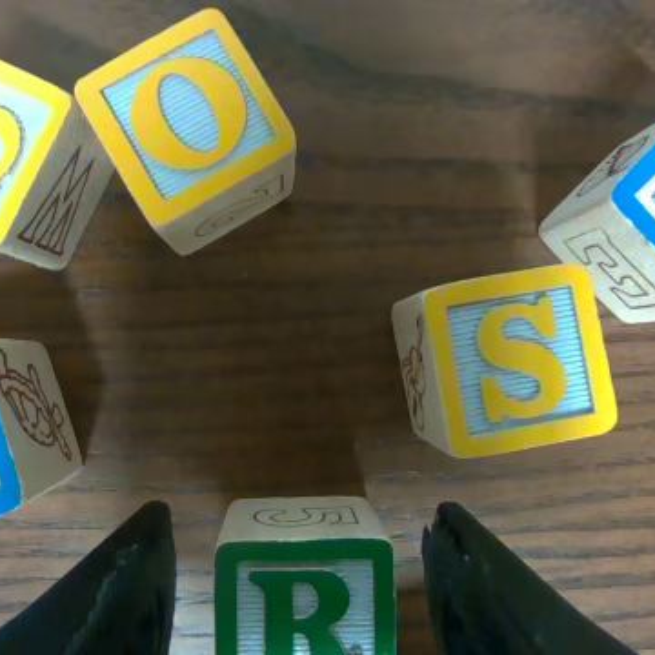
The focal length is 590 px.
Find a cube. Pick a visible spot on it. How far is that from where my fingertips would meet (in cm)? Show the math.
Where the fingertips would meet: pixel (289, 537), depth ≈ 9.5 cm
Cube: pixel (499, 333), depth ≈ 10.0 cm
Ahead = object depth - fingertip depth = 10.0 - 9.5 = 0.5 cm
Right of the fingertips ≈ 3.5 cm
Down from the fingertips ≈ -3.3 cm
Straight-line distance = √(ahead² + right² + down²) = √(0.5² + 3.5² + (-3.3)²) = 4.8 cm
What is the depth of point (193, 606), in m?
0.126
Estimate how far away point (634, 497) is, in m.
0.130
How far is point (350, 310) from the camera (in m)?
0.130
